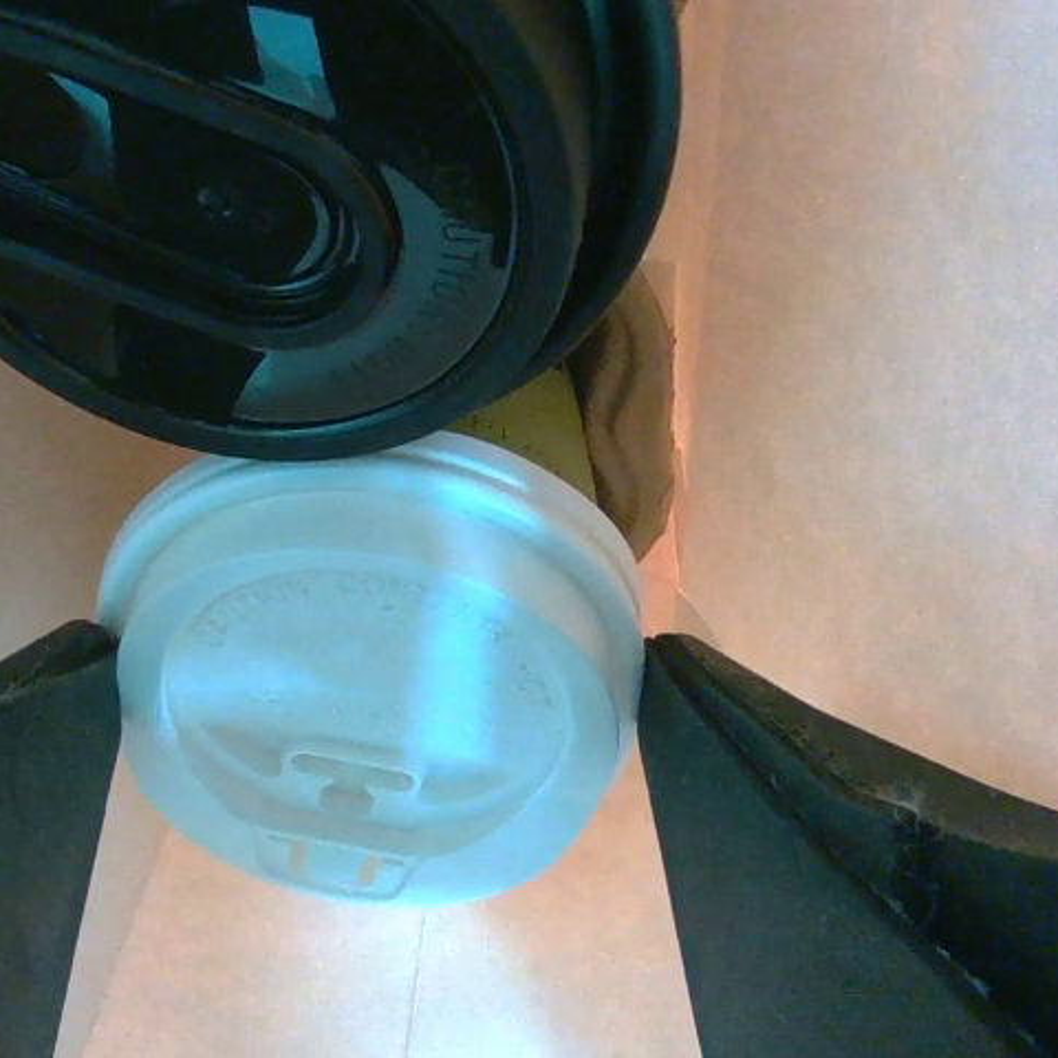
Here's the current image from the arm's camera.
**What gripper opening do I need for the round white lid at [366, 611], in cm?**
It's about 7.1 centimeters across.

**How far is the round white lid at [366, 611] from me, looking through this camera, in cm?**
Roughly 12.1 centimeters from the viewpoint.

